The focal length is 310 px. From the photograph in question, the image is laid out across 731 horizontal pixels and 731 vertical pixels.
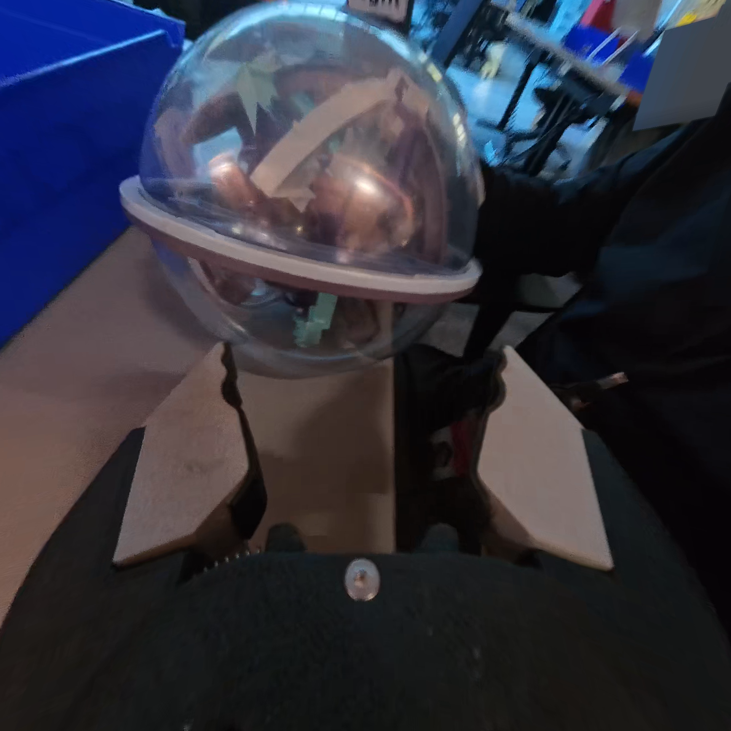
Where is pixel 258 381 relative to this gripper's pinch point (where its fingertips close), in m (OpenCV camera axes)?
(-0.067, 0.025, 0.041)

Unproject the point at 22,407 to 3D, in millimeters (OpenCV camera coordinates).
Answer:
(-175, 21, 156)

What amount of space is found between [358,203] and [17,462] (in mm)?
192

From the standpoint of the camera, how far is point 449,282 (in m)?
0.11

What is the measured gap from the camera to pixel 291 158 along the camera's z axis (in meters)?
0.10

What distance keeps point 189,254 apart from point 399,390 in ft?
0.99

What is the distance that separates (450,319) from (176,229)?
4.684 feet

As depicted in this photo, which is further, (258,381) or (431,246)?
(258,381)

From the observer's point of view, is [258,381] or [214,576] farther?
[258,381]

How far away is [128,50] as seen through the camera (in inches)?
7.73

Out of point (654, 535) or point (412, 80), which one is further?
point (412, 80)

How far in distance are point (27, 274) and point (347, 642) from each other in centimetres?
24.6

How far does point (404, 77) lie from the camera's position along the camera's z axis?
108 mm

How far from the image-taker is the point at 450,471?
0.33 meters

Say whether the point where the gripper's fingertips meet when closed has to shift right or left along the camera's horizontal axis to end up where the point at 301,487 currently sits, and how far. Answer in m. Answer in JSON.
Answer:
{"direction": "left", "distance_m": 0.034}

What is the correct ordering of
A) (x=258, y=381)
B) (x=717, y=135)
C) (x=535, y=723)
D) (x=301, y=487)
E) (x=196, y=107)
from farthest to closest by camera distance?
(x=717, y=135) → (x=258, y=381) → (x=301, y=487) → (x=196, y=107) → (x=535, y=723)

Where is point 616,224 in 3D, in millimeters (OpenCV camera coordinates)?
(239, -135, 292)

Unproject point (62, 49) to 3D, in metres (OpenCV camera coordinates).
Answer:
(-0.254, -0.265, 0.258)

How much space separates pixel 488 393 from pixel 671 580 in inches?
11.44

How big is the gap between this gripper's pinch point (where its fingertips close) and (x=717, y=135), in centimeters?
31.7

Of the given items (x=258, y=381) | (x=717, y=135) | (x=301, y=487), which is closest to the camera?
(x=301, y=487)

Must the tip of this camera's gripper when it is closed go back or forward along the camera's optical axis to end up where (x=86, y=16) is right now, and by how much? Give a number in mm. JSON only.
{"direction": "forward", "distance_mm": 90}

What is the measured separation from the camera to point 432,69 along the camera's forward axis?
0.383ft

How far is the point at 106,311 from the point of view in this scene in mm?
198

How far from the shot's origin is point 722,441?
0.19 metres

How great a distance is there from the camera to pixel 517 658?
0.138 feet

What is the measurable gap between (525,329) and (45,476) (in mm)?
1648
